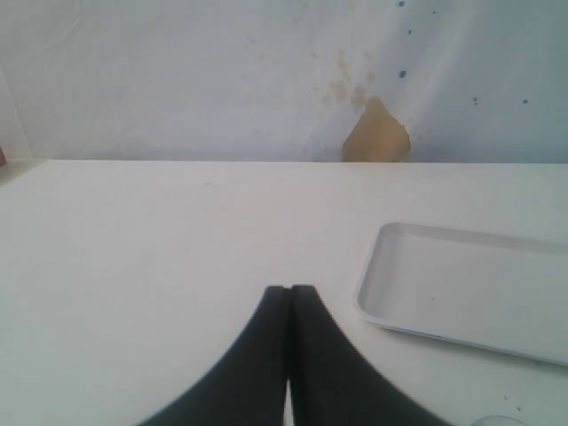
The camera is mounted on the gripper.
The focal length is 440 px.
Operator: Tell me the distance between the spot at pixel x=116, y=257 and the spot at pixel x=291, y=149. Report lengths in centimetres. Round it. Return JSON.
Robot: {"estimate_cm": 34}
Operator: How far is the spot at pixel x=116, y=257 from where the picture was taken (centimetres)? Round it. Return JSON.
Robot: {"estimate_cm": 50}
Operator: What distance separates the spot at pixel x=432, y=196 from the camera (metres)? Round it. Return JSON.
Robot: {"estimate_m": 0.59}
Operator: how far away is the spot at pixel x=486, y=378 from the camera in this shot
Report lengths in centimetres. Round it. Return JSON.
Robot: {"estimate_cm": 33}
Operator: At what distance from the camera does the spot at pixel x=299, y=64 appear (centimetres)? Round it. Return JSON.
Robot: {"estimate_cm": 66}
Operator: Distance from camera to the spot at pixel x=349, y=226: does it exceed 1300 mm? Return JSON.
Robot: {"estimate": false}
